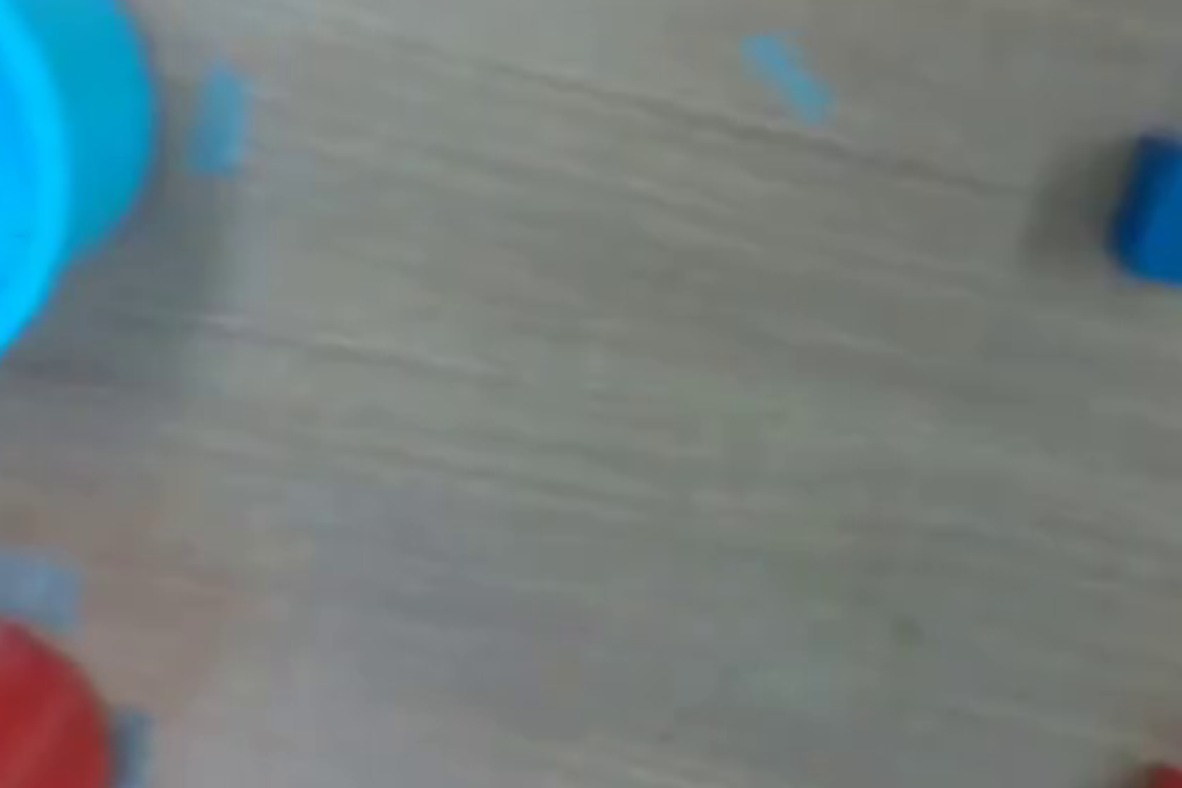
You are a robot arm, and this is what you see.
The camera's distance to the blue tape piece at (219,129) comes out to 38.6cm.
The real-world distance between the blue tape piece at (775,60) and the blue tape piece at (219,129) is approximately 12.5cm.
